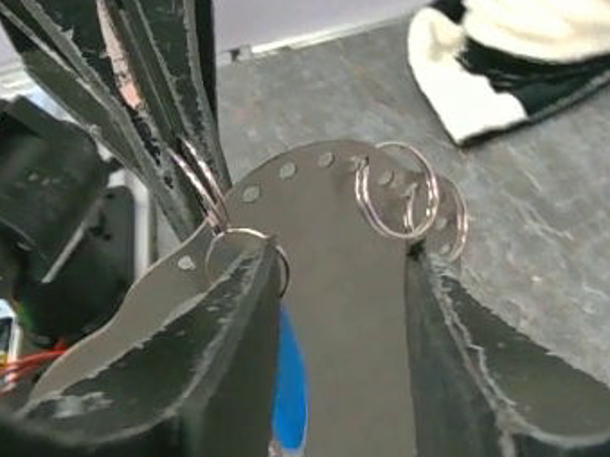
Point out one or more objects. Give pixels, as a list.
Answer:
- blue key (288, 394)

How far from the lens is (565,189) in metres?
0.497

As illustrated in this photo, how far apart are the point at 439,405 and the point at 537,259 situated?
404 millimetres

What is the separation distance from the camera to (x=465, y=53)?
0.579 m

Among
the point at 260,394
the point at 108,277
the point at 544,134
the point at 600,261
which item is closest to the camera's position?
the point at 260,394

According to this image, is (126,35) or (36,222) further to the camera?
(36,222)

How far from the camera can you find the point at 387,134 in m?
0.565

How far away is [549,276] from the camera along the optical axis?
45.8 centimetres

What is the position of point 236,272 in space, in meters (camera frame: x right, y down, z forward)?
(-0.011, 0.007, 0.126)

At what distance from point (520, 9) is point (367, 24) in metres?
0.184

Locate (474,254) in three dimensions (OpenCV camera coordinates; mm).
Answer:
(106, 16, 480)

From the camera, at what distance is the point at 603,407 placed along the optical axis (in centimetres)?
7.2

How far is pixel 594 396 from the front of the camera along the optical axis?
0.076 meters

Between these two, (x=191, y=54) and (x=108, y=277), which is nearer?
(x=191, y=54)

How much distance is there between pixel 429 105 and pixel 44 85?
0.421m

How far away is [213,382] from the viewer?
0.274 ft

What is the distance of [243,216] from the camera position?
165 millimetres

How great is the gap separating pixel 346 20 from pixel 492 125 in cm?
25.9
